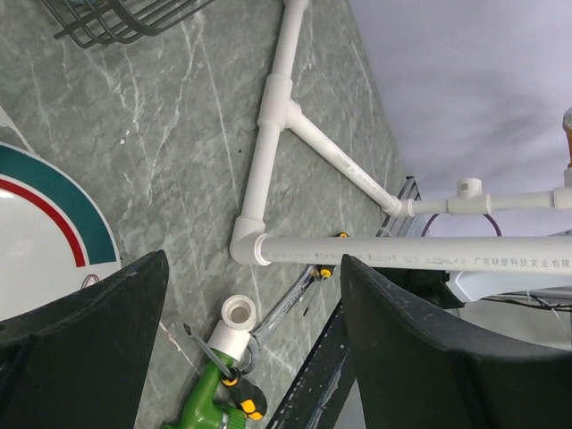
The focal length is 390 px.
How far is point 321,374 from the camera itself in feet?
1.800

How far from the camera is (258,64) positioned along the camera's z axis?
483 millimetres

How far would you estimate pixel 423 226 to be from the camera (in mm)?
829

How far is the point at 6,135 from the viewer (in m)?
0.266

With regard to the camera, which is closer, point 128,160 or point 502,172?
point 128,160

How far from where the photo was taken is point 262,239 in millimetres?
397

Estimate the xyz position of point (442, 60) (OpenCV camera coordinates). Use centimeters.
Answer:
(27.2, -26.8, 68.2)

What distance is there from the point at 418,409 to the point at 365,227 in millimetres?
615

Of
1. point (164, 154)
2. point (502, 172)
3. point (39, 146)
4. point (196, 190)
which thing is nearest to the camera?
point (39, 146)

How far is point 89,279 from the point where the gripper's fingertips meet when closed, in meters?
0.198

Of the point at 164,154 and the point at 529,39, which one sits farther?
the point at 529,39

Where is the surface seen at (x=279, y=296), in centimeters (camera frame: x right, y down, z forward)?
(-0.9, 10.4, 49.0)

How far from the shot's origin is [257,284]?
0.460 m

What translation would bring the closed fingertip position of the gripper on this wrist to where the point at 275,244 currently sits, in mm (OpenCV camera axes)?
(2, 11, 236)

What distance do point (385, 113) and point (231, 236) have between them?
482mm

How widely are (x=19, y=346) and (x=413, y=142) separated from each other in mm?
814

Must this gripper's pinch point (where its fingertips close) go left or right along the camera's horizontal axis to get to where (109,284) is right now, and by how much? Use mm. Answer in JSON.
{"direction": "left", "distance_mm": 36}

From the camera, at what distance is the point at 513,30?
611 mm

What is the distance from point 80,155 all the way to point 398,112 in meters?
0.627

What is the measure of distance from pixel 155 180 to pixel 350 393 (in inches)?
17.94

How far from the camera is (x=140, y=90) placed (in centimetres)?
35.3

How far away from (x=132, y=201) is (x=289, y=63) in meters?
0.267

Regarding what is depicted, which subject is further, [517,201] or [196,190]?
[517,201]

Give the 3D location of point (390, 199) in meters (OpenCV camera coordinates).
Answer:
(0.185, -0.026, 0.701)

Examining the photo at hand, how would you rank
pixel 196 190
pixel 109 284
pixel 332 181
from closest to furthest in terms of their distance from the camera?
pixel 109 284 < pixel 196 190 < pixel 332 181

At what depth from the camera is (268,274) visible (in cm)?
47.6

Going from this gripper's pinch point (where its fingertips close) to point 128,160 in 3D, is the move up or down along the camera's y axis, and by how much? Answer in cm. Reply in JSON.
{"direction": "up", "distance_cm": 6.7}
